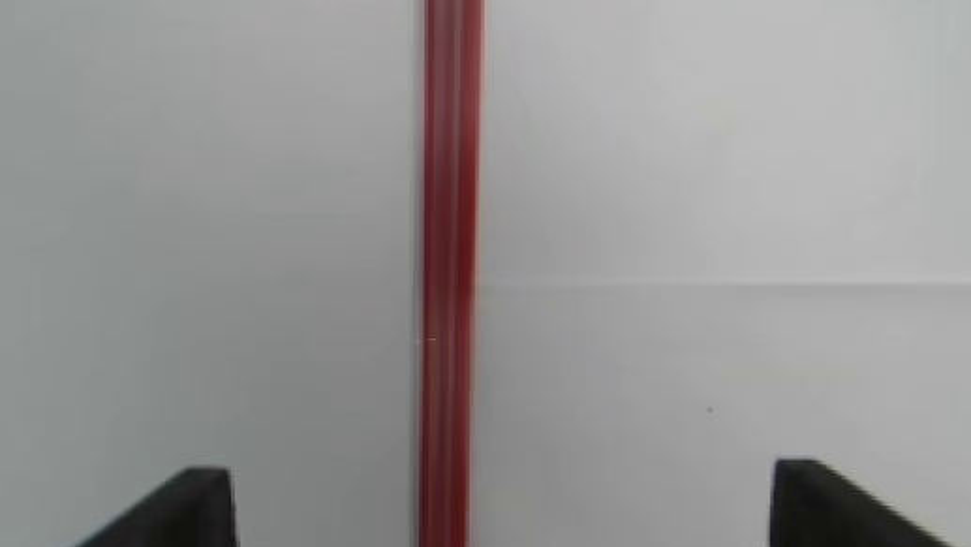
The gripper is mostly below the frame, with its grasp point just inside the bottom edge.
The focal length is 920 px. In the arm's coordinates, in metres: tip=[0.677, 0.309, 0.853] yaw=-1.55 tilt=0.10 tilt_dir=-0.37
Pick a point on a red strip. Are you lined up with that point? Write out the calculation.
Red strip: pixel (446, 361)
Going straight down, the gripper lands at: (485, 354)
Error right in the picture ≈ -0.008 m
Error up in the picture ≈ -0.002 m
Picture right, in the arm's axes = (cos(yaw), sin(yaw)) = (cos(-1.55), sin(-1.55)) = (0.021, -1.000)
Picture up, in the arm's axes = (-sin(yaw), cos(yaw)) = (1.000, 0.021)
Move = error right * picture right + error up * picture up = -0.008 * (0.021, -1.000) + (-0.002) * (1.000, 0.021) = (-0.002, 0.008) m
New position = tip + move = (0.677, 0.309) + (-0.002, 0.008) = (0.675, 0.317) m
Length of the move = sqrt((-0.002)^2 + 0.008^2) = 0.008 m
Lined up (within 0.02 m)? 0.008 < 0.02, so yes
